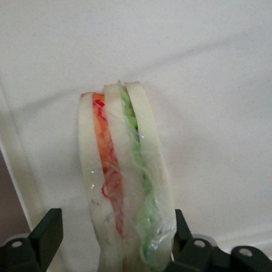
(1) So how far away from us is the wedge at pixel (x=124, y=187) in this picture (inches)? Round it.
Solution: Estimated at 5 in.
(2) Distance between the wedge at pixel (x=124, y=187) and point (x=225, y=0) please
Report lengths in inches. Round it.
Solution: It comes to 6 in.
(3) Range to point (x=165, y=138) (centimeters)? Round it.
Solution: Looks like 19 cm.
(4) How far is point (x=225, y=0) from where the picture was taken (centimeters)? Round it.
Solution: That's 17 cm.
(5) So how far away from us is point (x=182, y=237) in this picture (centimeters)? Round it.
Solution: It's roughly 12 cm from the lens.
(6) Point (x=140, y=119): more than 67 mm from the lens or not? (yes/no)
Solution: yes
